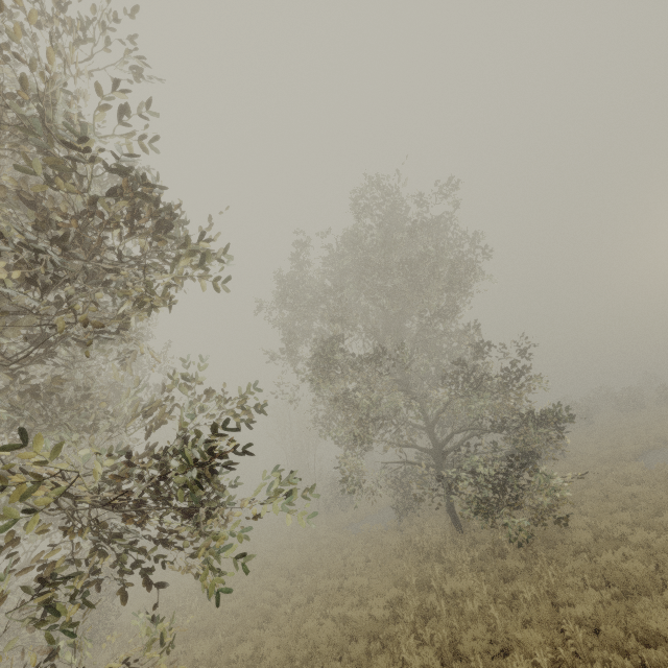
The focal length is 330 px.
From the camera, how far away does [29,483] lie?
375cm

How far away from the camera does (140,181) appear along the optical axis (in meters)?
3.25

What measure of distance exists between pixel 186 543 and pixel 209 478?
0.80 metres

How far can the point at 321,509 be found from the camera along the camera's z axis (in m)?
29.2

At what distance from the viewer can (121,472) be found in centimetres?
510

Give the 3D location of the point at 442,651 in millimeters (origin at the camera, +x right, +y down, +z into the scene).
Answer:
(2423, 7129, 7492)

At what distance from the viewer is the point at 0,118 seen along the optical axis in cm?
344

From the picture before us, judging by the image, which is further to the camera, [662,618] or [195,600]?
[195,600]

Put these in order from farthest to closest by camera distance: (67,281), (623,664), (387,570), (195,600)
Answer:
1. (195,600)
2. (387,570)
3. (623,664)
4. (67,281)

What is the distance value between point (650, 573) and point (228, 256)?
11.2 metres

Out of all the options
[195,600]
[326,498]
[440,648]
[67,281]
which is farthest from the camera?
[326,498]

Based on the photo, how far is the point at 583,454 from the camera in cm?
1978

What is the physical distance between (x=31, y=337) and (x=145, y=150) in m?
3.00

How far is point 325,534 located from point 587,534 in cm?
1465

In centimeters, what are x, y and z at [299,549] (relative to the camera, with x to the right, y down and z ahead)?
(-201, 1236, 1916)

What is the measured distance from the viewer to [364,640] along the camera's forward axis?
8547mm

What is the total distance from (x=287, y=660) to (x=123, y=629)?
9.76m

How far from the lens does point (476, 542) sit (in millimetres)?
13094

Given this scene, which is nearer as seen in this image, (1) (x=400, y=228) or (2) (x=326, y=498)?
(1) (x=400, y=228)

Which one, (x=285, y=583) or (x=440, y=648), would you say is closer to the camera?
(x=440, y=648)

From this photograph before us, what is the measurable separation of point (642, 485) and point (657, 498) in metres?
2.89

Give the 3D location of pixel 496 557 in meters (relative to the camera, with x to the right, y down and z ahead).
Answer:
(5.44, 7.51, 11.20)

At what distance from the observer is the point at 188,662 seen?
1032 centimetres
